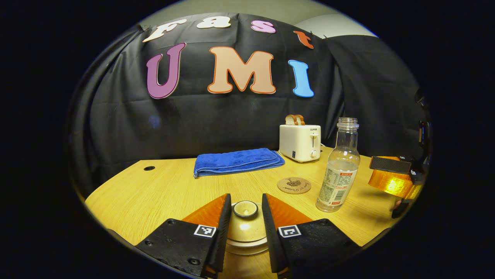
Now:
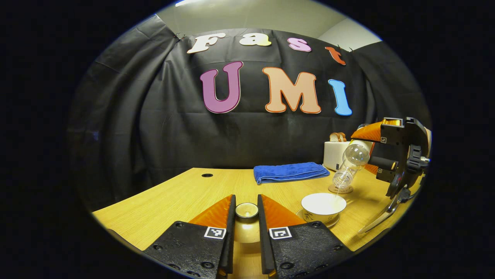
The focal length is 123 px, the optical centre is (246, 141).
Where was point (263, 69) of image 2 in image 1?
[210, 49]
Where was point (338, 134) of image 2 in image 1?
[294, 116]
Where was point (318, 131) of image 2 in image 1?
[271, 113]
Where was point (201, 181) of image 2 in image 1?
[141, 176]
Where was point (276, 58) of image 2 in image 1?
[231, 38]
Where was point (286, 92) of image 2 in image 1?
[234, 71]
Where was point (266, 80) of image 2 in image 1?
[212, 60]
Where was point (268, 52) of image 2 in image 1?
[224, 33]
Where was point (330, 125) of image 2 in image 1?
[286, 107]
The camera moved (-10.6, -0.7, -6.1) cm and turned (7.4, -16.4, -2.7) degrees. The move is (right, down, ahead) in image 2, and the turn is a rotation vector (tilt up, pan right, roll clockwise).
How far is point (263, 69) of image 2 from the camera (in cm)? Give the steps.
Match in image 1: (210, 49)
Lens distortion: too large to triangulate
Estimated depth ~ 60.2 cm
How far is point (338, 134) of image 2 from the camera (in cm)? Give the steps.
Match in image 1: (294, 116)
Lens distortion: too large to triangulate
Estimated depth ~ 46.7 cm
